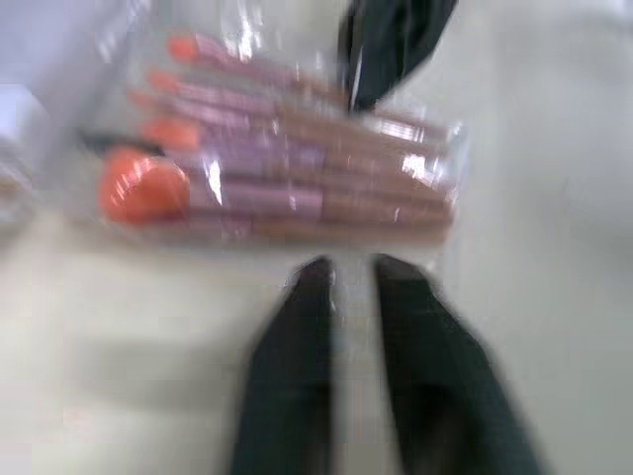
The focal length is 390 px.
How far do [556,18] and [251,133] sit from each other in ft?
0.669

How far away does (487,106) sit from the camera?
0.169m

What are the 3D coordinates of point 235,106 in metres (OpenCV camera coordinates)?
(-0.026, -0.041, 0.126)

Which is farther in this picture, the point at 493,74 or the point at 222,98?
the point at 493,74

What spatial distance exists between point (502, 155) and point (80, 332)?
15.8 centimetres

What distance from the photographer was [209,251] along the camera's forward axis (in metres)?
0.114

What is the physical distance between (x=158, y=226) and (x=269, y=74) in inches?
2.69

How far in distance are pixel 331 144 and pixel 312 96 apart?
0.077 ft

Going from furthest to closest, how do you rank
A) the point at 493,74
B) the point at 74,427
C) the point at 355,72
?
the point at 493,74 > the point at 355,72 > the point at 74,427

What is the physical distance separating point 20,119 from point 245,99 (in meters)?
0.063

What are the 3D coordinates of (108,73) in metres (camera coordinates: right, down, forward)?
(-0.068, -0.052, 0.127)

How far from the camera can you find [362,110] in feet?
0.406

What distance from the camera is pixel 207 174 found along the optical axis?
11.1cm

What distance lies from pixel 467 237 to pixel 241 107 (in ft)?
0.286

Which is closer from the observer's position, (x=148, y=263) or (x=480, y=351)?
(x=480, y=351)

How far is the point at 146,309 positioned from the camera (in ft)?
0.351

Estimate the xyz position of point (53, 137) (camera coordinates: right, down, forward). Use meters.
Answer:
(-0.075, -0.027, 0.110)

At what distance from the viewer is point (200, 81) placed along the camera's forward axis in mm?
130

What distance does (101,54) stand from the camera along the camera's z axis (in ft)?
0.402

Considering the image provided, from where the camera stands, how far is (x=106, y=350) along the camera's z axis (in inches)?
4.00

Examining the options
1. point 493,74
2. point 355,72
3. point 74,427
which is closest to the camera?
point 74,427

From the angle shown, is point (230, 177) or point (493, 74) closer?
point (230, 177)

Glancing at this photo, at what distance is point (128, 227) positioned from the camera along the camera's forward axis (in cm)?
10.4
